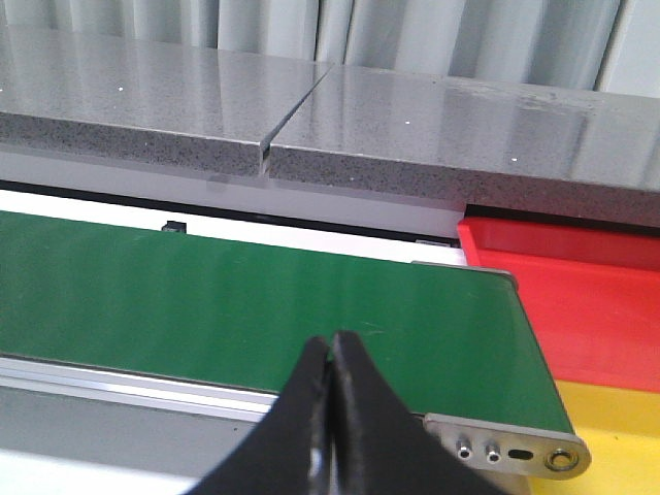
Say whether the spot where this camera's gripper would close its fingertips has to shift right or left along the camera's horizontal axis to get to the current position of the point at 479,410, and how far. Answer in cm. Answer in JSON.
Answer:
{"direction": "right", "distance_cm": 7.3}

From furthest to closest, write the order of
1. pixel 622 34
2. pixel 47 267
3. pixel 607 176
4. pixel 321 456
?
pixel 622 34
pixel 607 176
pixel 47 267
pixel 321 456

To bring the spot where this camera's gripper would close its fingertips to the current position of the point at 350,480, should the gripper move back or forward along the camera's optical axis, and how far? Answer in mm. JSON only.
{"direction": "back", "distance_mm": 49}

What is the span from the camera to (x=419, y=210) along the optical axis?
1.827 ft

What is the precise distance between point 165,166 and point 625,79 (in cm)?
97.6

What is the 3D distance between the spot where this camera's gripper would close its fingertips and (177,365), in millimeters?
176

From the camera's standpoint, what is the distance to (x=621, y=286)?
20.40 inches

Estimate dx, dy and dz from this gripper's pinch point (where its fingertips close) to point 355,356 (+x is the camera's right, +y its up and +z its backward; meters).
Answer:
(0.003, 0.008, 0.016)

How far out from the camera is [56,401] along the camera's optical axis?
27.1cm

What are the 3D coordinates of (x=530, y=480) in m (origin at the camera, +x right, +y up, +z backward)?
(0.107, -0.128, -0.268)

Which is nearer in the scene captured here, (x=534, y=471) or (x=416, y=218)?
(x=534, y=471)

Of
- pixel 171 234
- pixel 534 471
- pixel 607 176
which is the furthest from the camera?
pixel 607 176

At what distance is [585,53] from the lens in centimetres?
107.3

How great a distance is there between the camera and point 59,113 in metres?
0.563

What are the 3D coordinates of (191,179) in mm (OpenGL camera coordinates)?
(-152, 62, -571)

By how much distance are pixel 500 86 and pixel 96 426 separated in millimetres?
946

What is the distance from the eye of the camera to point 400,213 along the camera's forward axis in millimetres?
562

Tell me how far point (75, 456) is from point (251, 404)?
0.116m

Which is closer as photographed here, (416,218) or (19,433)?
(19,433)

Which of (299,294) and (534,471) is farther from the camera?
(299,294)

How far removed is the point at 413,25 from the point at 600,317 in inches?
32.86

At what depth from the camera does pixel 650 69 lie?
41.26 inches

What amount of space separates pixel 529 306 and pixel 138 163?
1.418 ft

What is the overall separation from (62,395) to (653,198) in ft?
1.729

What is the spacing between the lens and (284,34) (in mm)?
1103

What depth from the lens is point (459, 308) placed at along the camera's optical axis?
33.5cm

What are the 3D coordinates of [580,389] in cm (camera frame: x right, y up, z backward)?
(16.7, -10.1, -33.8)
